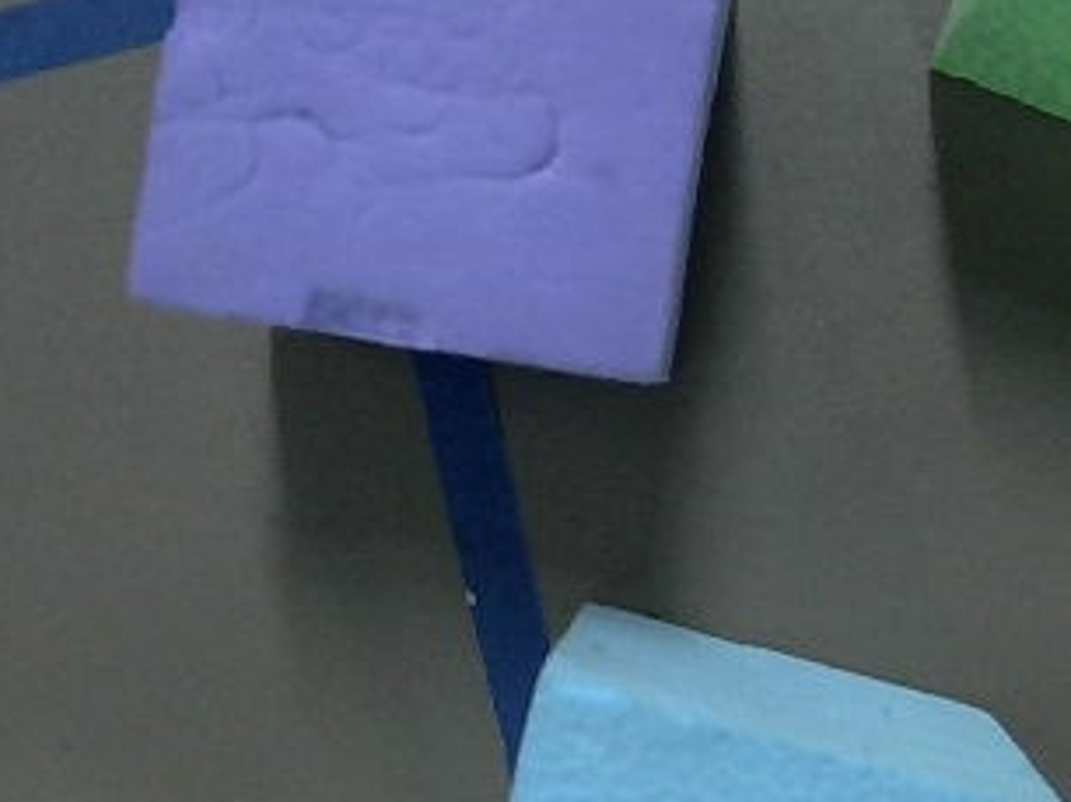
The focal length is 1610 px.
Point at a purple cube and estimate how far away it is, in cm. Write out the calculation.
Pixel: (439, 71)
Opposite edges: (175, 23), (708, 103)
Span in the image = √((708 − 175)² + (103 − 23)²) = 539 px
Real span ≈ 5.8 cm
Distance = focal length × real span / span in the image = 1610 × 5.8 / 539 = 17.3 cm
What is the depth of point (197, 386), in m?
0.232
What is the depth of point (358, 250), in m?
0.172
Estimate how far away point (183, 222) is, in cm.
17.3
